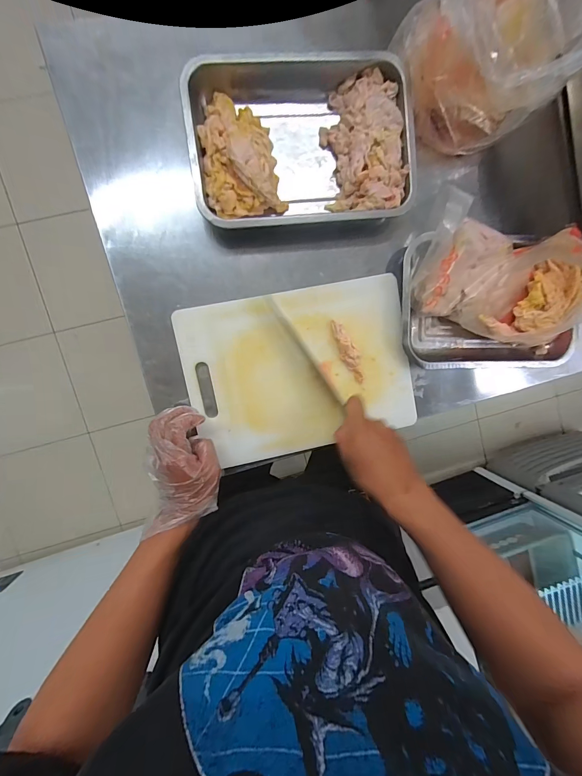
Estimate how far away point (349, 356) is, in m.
0.51
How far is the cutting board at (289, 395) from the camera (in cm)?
51.4
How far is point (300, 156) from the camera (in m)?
0.45
